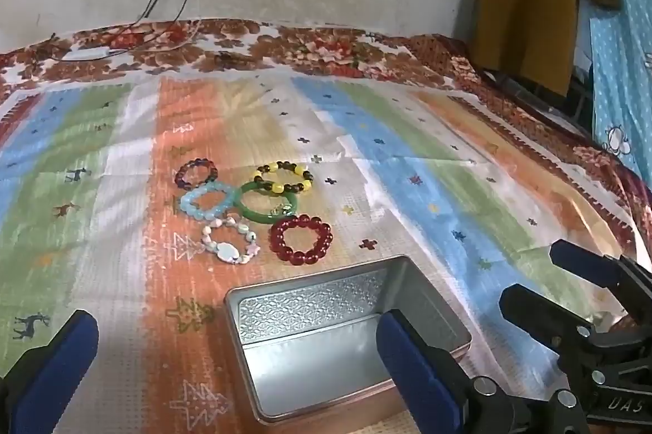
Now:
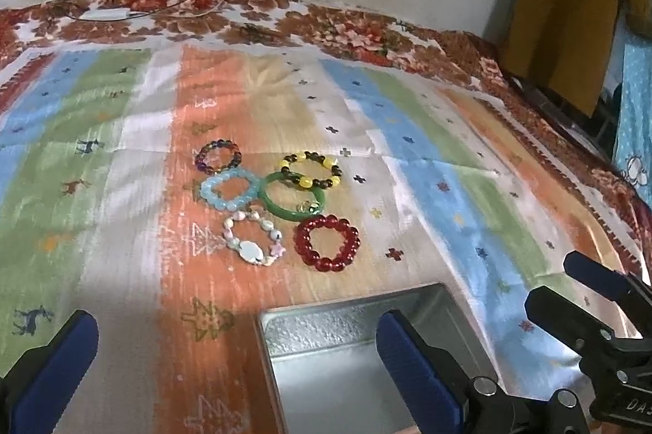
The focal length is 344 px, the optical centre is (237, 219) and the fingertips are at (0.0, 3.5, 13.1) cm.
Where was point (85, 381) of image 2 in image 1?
[86, 377]
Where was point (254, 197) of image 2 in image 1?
[230, 206]
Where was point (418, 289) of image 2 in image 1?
[382, 263]
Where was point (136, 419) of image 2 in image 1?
[126, 406]
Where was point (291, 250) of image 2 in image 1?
[266, 249]
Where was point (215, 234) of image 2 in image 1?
[195, 241]
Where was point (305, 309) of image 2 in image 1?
[269, 287]
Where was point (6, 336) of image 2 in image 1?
[7, 341]
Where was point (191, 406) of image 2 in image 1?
[176, 391]
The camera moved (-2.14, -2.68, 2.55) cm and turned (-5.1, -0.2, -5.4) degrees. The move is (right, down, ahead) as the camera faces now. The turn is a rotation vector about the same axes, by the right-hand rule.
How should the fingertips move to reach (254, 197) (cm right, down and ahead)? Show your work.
Match in image 1: (230, 206)
Lens distortion: small
Without the rotation = (230, 206) rotated by (5.1, 0.2, 5.4) degrees = (234, 175)
Parallax in y = 175 - 197 = -22 px
Pixels from centre = 175 - 219 = -44 px
Depth = (focal length * move down - pixels from centre * move ahead) / parallax = (344 * (-2.68) - (-44) * 2.55) / (-22) = (-921.92 - (-112.2)) / (-22) = -809.72 / (-22) = 36.8 cm
Right of the camera = (x - centre x) * depth / focal length = (254 - 237) * 36.8 / 344 = 1.8 cm
Down from the camera = (y - centre y) * depth / focal length = (197 - 219) * 36.8 / 344 = -2.4 cm
Offset = (right, down, depth) - fingertips = (1.8, -2.4, 36.8) - (0.0, 3.5, 13.1) = (1.8, -5.9, 23.7) cm
Is that point where the fingertips would close? no
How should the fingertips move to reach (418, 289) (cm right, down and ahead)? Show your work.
Match in image 1: (382, 263)
Lens distortion: too large to triangulate
Depth: about 20.9 cm
Right of the camera: about 12.4 cm
Down from the camera: about 4.9 cm
Offset = (right, down, depth) - fingertips = (12.4, 4.9, 20.9) - (0.0, 3.5, 13.1) = (12.4, 1.4, 7.8) cm
Is that point where the fingertips would close? no
